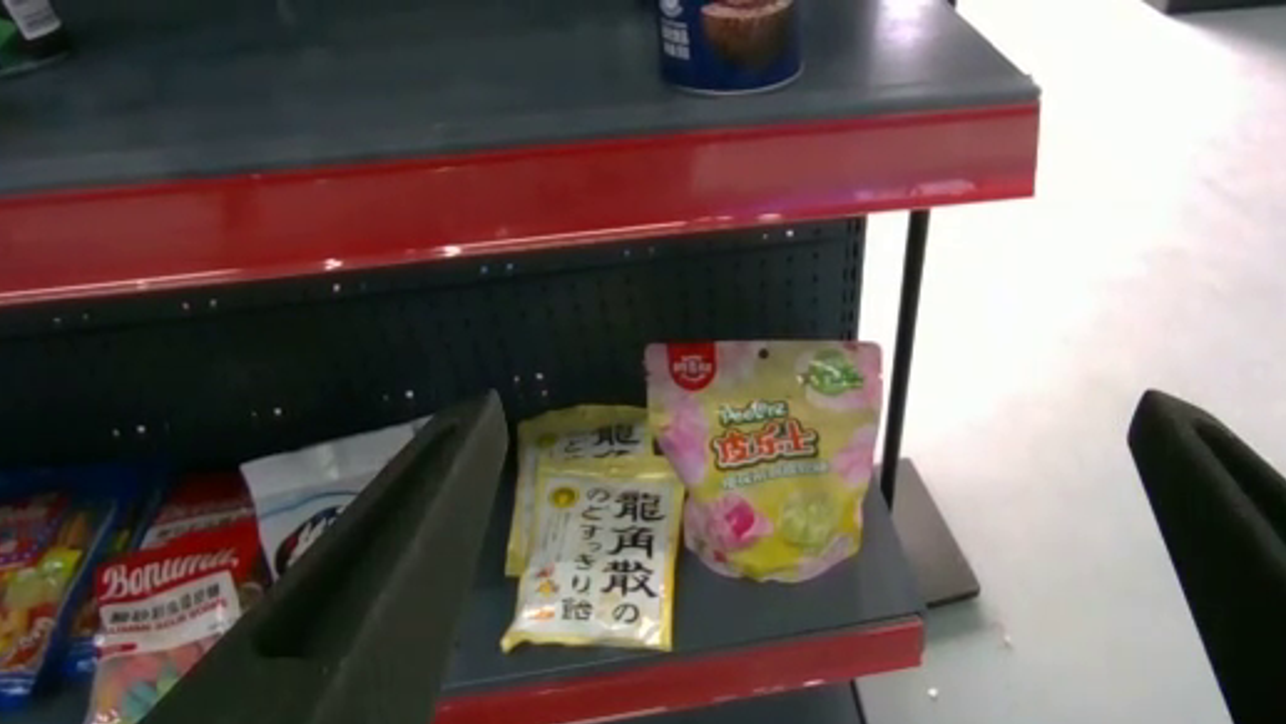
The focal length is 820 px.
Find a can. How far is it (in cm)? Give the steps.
Location: (700, 48)
Endpoints: (660, 47), (799, 47)
Apparent span = 799 - 660 = 139 px
Physical span ≈ 6.0 cm
Distance = focal length * physical span / apparent span = 820 * 6.0 / 139 = 35.4 cm
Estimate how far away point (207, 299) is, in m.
0.667
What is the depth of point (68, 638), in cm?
64.0
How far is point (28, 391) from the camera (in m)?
0.693
